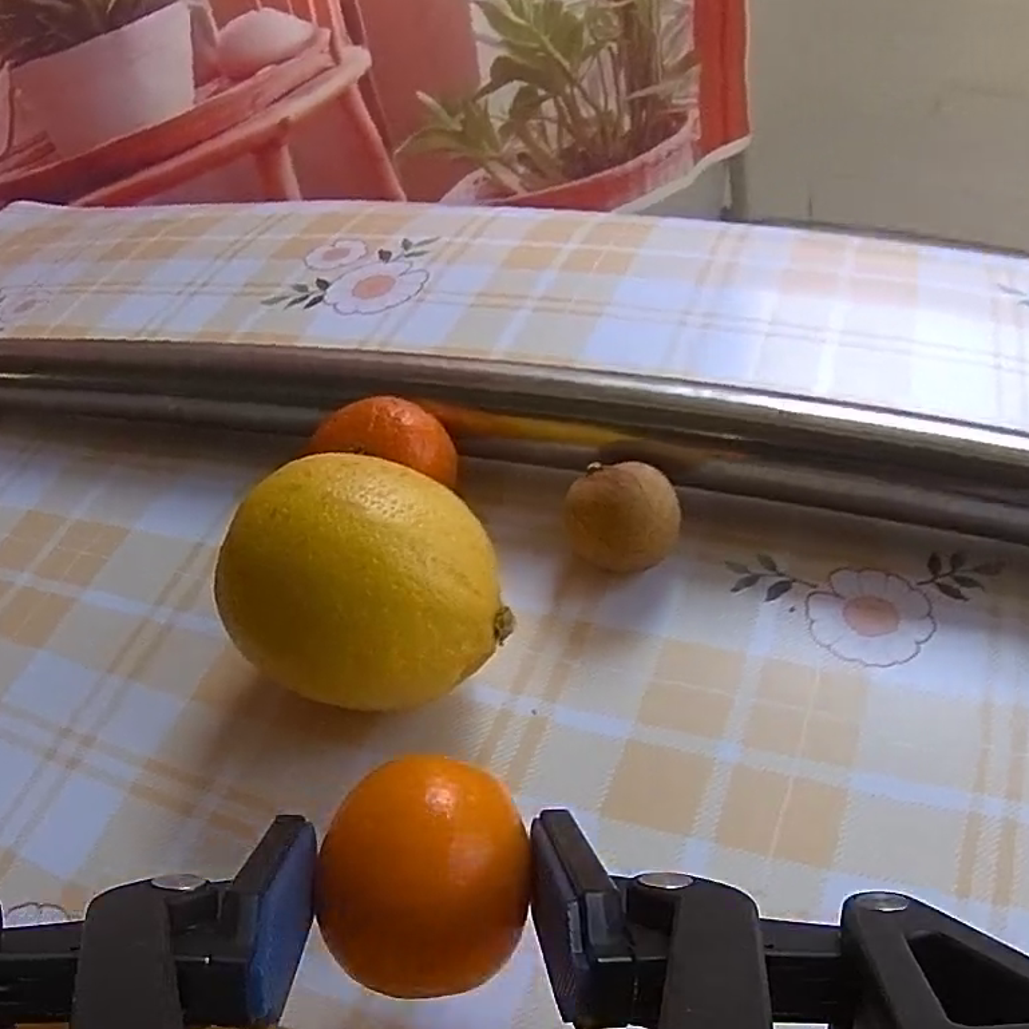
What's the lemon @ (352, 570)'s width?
I'd estimate 6.2 centimeters.

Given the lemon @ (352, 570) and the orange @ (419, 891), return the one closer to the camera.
The orange is closer.

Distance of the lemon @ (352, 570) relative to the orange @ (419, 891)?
Around 8.6 centimeters.

